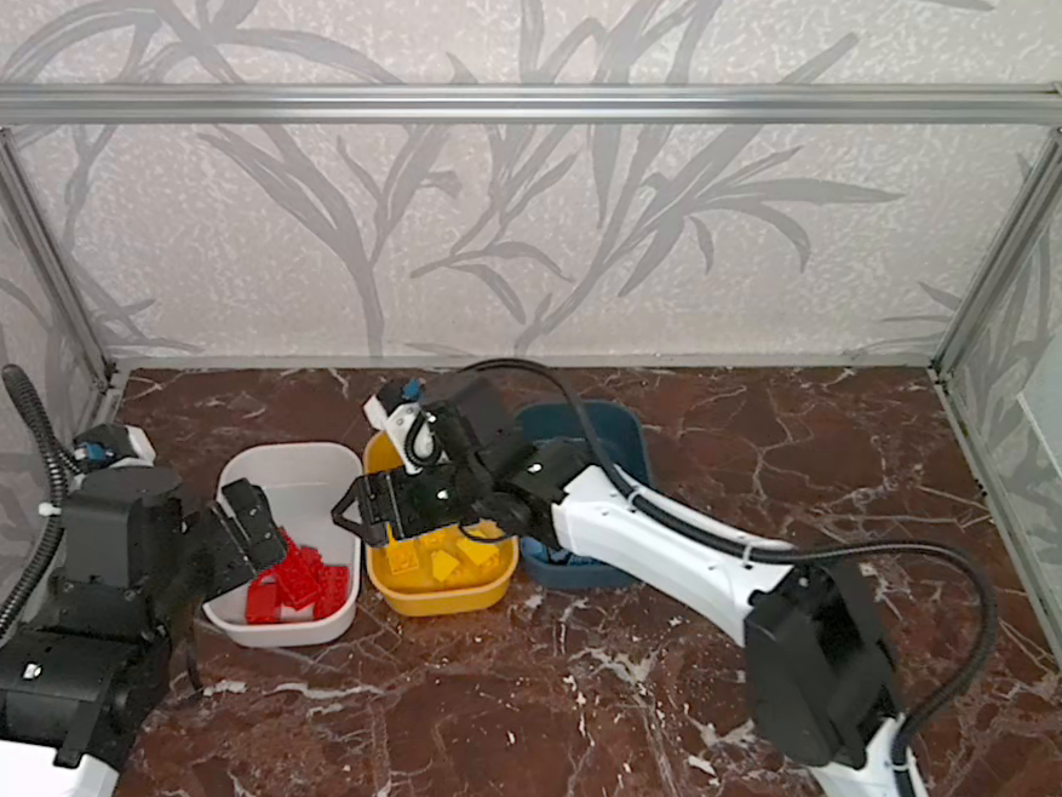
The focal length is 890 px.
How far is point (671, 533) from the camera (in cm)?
62.2
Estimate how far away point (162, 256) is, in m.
1.130
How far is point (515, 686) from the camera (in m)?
0.935
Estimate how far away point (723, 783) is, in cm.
87.2
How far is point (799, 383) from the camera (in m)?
1.217
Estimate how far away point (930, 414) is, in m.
1.182
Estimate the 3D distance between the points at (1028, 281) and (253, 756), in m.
1.063
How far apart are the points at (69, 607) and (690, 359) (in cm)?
94.4
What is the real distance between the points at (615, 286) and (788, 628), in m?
0.714
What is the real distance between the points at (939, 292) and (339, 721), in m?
0.940
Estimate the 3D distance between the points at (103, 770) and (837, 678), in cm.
44.4
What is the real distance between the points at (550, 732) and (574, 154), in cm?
64.3
